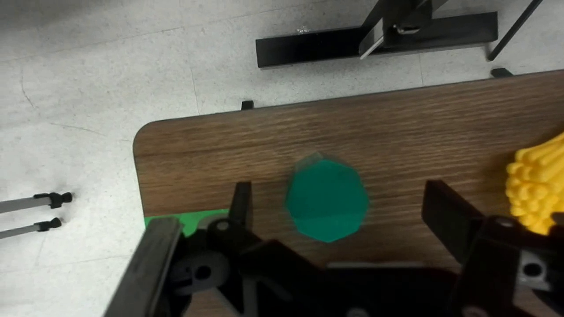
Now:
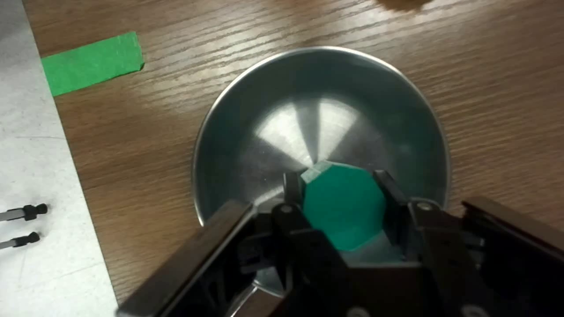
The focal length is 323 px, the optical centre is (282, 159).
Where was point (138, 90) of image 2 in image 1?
hidden
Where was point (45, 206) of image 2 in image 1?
[70, 195]
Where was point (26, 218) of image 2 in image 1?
[52, 206]
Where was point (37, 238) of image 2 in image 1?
[59, 224]
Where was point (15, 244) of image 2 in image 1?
[38, 228]
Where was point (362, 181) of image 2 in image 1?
moved
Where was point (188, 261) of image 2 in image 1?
on the gripper
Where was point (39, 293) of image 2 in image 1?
[54, 274]
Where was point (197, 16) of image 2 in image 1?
hidden
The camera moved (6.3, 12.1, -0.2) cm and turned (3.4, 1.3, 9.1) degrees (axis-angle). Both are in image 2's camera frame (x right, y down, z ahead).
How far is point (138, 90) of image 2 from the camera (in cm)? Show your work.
Match in image 1: hidden, so can't triangulate
Depth by eye ~ 19.9 cm
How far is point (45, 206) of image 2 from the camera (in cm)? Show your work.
Match in image 1: (70, 195)
Lens distortion: small
Corrected for the turn = (70, 195) rotated by (-3.4, -1.3, -9.1) degrees = (67, 250)
Shift in y = 250 - 206 = 44 px
Pixels from centre = 250 - 159 = 91 px
Depth = (focal length * move down - pixels from centre * move ahead) / shift = (323 * 12.1 - 91 * (-0.2)) / 44 = (3908.3 - (-18.2)) / 44 = 3926.5 / 44 = 89.2 cm
